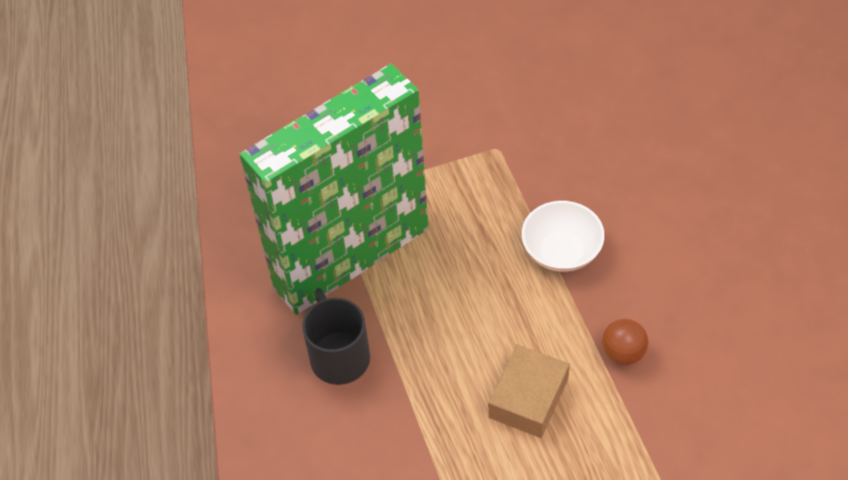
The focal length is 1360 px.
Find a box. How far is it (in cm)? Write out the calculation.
Pixel: (339, 187)
Edges: (261, 238), (421, 142)
Size in the image = √((421 − 261)² + (238 − 142)²) = 187 px
Physical size ≈ 22.7 cm
Depth = focal length × physical size / size in the image = 1360 × 22.7 / 187 = 165.1 cm
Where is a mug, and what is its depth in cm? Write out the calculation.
Pixel: (336, 332)
Edges: (328, 298), (345, 383)
Size in the image = √((345 − 328)² + (383 − 298)²) = 87 px
Physical size ≈ 10.7 cm
Depth = focal length × physical size / size in the image = 1360 × 10.7 / 87 = 167.3 cm
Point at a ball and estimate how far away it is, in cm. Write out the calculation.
Pixel: (625, 341)
Edges: (602, 342), (647, 342)
Size in the image = 647 − 602 = 45 px
Physical size ≈ 5.4 cm
Depth = focal length × physical size / size in the image = 1360 × 5.4 / 45 = 163.2 cm
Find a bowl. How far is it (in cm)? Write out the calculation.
Pixel: (562, 235)
Edges: (536, 208), (589, 261)
Size in the image = √((589 − 536)² + (261 − 208)²) = 75 px
Physical size ≈ 9.8 cm
Depth = focal length × physical size / size in the image = 1360 × 9.8 / 75 = 177.7 cm
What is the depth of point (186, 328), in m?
2.612
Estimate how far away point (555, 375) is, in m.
1.627
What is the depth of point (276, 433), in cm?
164.4
